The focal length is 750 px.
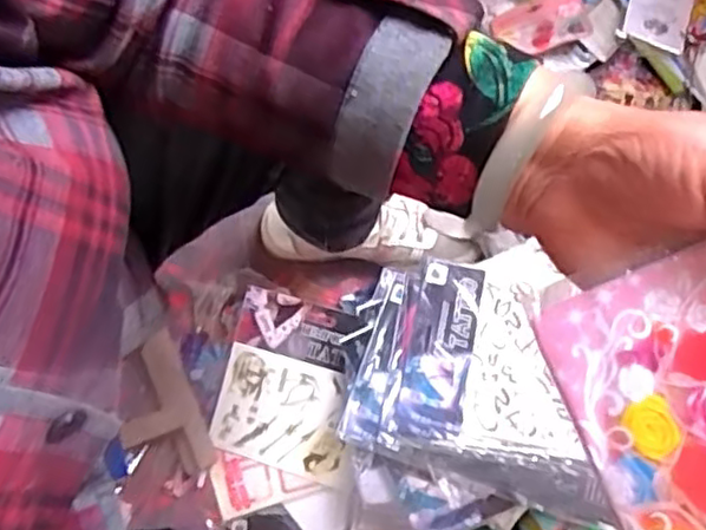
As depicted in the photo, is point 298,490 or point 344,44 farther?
point 298,490

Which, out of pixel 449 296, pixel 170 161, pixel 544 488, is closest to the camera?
pixel 170 161

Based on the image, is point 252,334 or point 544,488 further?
point 252,334

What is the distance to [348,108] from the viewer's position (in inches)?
11.97

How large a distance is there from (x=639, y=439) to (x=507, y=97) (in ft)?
0.454

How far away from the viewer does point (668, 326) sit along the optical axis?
10.88 inches

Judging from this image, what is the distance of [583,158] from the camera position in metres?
0.278

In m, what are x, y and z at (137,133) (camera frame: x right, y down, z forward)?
(-0.108, -0.066, 0.380)

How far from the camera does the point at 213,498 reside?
0.778m

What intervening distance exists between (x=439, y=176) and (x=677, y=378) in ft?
0.392

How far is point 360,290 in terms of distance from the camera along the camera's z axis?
0.812 metres

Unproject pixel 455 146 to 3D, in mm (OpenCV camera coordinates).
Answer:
(41, -47, 297)

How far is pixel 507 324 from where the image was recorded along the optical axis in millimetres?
721

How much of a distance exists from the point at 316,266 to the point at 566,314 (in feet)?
1.800

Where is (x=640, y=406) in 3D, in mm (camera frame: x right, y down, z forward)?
(107, 53, 278)

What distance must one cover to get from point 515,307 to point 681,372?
45.4cm

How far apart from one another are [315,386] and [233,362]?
0.296 ft

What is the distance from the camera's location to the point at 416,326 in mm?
729

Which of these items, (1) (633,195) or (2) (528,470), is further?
(2) (528,470)

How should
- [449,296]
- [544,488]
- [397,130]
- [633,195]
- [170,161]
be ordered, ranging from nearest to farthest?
[633,195]
[397,130]
[170,161]
[544,488]
[449,296]

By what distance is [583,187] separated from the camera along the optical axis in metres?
0.280

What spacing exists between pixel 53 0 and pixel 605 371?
0.240m

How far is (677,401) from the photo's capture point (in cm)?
27.4
